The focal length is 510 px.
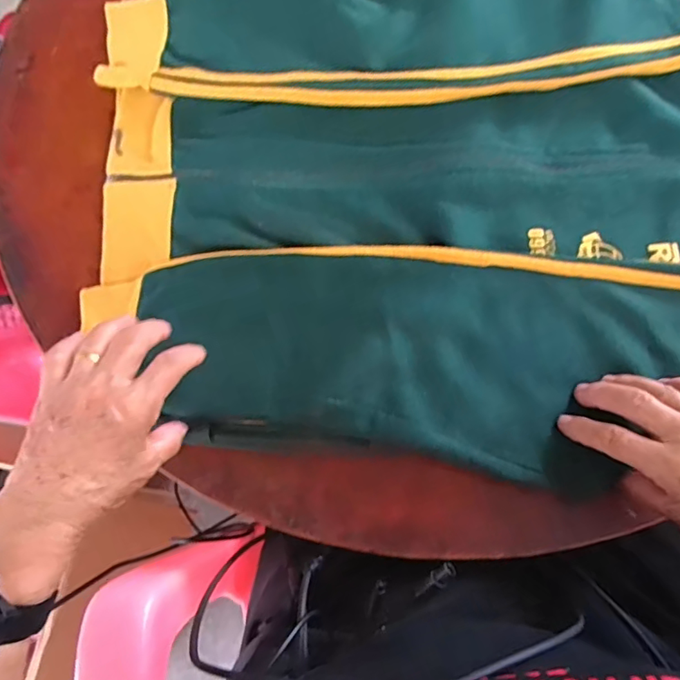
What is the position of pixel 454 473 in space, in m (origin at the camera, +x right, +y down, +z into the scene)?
(0.085, 0.101, 0.358)

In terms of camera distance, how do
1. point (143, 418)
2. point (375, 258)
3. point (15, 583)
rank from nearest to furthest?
point (15, 583) → point (143, 418) → point (375, 258)

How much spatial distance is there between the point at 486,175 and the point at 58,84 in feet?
1.283

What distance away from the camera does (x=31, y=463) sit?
0.954ft

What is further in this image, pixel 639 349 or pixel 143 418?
pixel 639 349

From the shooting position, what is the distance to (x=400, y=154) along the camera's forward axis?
0.443 metres

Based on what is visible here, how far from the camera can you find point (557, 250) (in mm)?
417

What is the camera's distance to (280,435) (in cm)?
37.5

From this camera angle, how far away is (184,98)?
0.478 m

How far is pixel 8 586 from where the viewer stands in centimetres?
25.0

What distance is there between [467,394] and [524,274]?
0.106 meters

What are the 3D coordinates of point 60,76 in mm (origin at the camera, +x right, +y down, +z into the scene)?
(-249, -229, 509)

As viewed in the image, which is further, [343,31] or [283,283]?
[343,31]

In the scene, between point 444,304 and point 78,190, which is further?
point 78,190

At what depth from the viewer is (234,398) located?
0.380 meters

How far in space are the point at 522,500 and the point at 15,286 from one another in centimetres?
43.8

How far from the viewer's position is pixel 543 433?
1.173ft

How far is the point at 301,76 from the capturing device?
46.7cm

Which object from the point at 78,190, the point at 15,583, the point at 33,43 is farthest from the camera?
the point at 33,43

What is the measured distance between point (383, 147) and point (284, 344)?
187 mm

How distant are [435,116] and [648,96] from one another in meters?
0.181

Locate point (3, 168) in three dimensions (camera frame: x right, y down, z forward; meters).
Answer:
(-0.290, -0.141, 0.480)

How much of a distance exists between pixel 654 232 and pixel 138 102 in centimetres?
45.0
